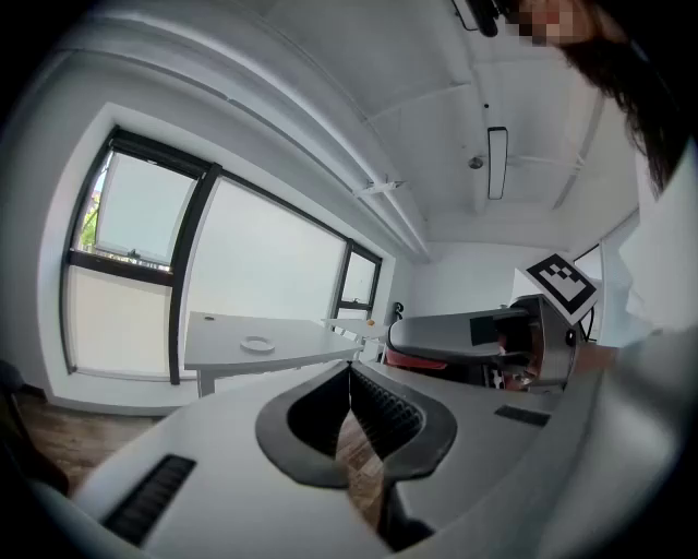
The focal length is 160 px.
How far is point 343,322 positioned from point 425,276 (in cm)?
220.1

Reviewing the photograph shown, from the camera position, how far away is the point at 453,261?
2.898 m

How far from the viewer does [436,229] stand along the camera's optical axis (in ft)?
9.971

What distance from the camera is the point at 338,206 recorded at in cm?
153.8

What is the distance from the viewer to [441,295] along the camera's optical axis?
115.14 inches

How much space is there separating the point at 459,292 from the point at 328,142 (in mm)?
3097

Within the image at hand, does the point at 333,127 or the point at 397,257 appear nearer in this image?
the point at 333,127

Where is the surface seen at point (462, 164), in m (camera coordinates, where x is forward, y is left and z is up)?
(1.680, -1.517, 1.534)

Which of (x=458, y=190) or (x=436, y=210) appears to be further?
(x=436, y=210)

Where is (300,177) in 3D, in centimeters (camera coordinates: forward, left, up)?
(117.7, 39.6, 81.8)

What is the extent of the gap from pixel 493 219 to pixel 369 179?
281.2 cm

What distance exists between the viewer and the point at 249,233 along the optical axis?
1248 mm

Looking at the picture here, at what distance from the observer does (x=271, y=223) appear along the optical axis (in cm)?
137.8

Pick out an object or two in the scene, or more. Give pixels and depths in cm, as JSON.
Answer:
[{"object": "plate", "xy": [256, 344], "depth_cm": 64.0}]

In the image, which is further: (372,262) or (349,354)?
(372,262)

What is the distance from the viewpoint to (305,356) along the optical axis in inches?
26.68

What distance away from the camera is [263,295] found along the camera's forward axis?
4.634ft

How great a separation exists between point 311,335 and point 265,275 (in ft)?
2.580
